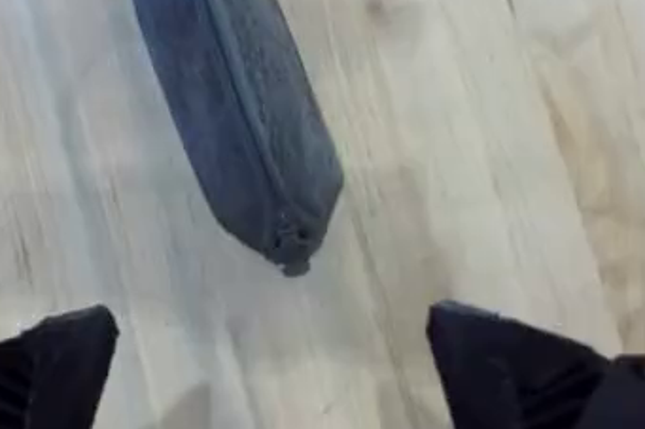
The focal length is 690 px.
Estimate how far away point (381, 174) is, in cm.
42.7
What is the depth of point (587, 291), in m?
0.419
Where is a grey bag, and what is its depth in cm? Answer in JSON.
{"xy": [214, 29], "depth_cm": 34.2}
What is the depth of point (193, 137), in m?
0.394
